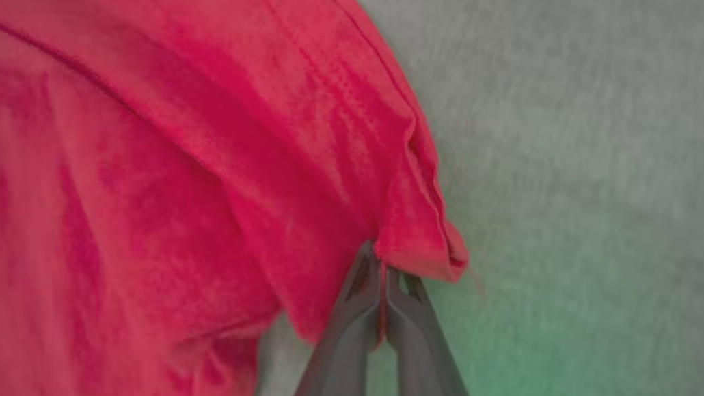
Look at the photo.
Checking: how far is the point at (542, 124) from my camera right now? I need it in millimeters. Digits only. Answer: 98
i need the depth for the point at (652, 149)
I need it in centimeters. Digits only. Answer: 9.3
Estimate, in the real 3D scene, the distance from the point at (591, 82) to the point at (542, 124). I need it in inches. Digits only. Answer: 0.8
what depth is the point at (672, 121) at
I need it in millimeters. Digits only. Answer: 93
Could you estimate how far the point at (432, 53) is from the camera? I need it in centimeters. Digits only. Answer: 10.3
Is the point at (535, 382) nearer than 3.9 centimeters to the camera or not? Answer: no
